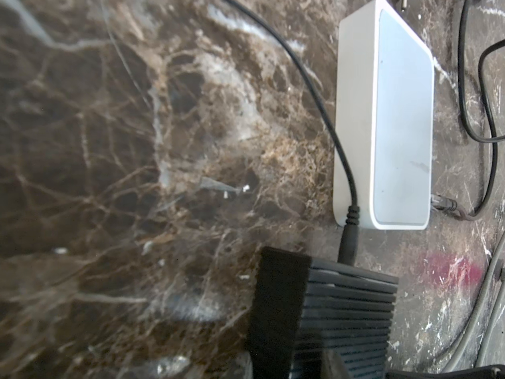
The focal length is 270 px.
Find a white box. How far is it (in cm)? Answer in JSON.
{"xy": [386, 78], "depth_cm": 13.0}
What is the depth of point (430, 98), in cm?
16.5
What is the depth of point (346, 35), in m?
0.135
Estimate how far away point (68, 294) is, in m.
0.070
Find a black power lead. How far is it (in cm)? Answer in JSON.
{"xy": [351, 231], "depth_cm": 11.9}
